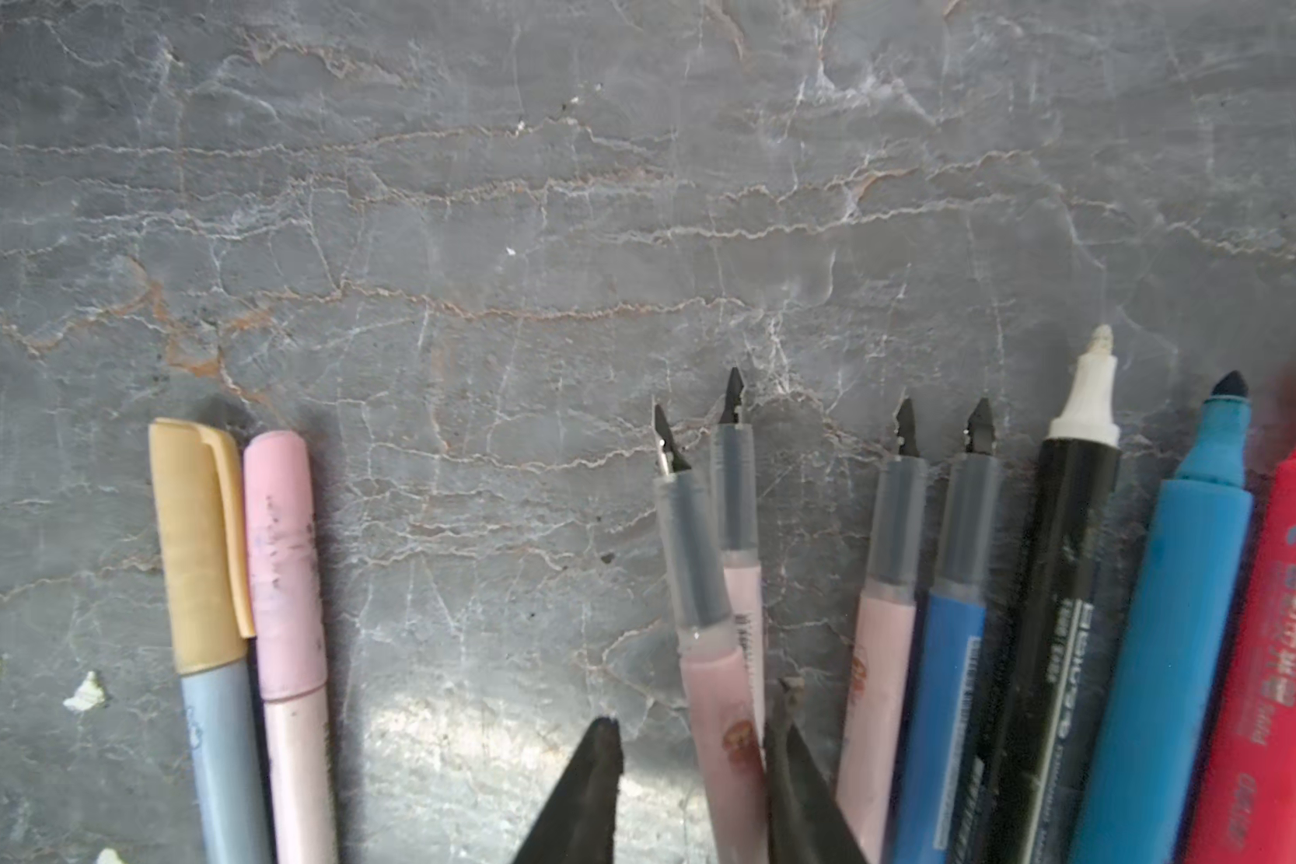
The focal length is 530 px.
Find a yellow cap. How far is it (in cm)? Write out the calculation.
Pixel: (193, 452)
Edge pixels: (190, 422), (216, 666)
Span in the image = √((216 − 190)² + (666 − 422)²) = 245 px
Real span ≈ 5.5 cm
Depth = focal length × real span / span in the image = 530 × 5.5 / 245 = 11.9 cm
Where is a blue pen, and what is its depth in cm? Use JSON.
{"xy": [1193, 549], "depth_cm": 11.1}
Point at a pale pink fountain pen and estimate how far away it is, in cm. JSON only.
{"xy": [276, 461], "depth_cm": 12.4}
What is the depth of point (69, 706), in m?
0.136
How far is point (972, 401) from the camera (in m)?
0.128
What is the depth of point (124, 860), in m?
0.132
